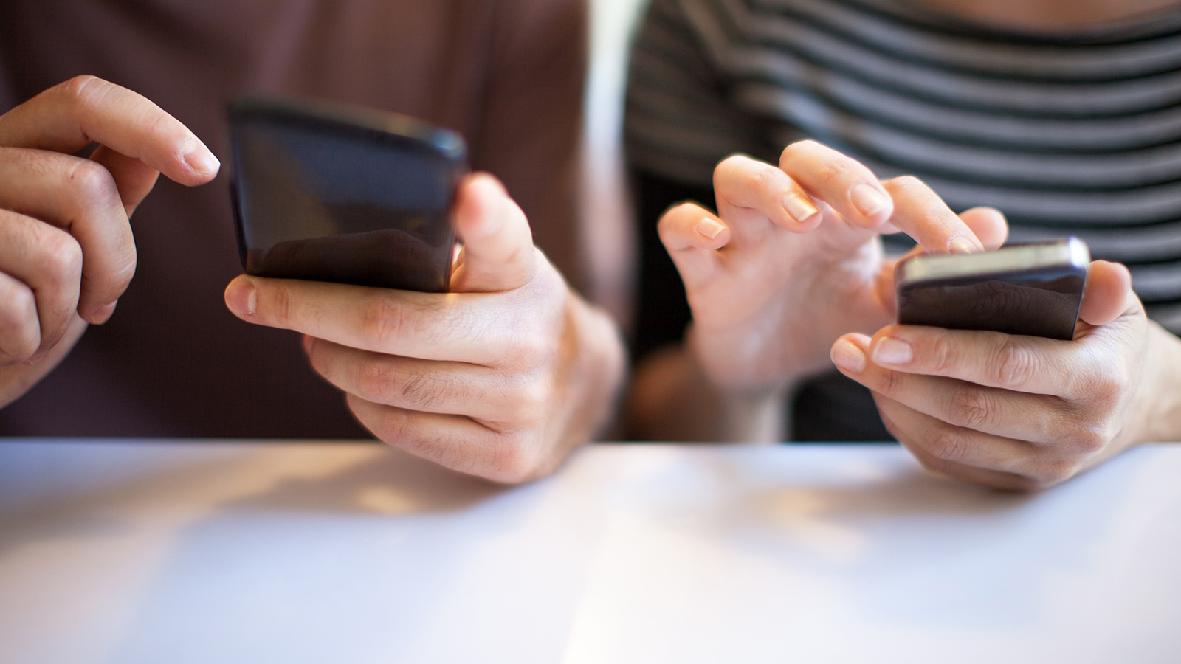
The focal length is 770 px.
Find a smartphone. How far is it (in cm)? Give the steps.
Location: (342, 192)
Opposite edges: (234, 162), (452, 226)
Apparent size = sqrt((452 - 234)^2 + (226 - 162)^2) = 227 px
Actual size ≈ 6.7 cm
Depth = focal length * actual size / apparent size = 770 * 6.7 / 227 = 22.7 cm
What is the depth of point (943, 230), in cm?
27.8
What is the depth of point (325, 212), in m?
0.233
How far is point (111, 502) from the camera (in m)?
0.304
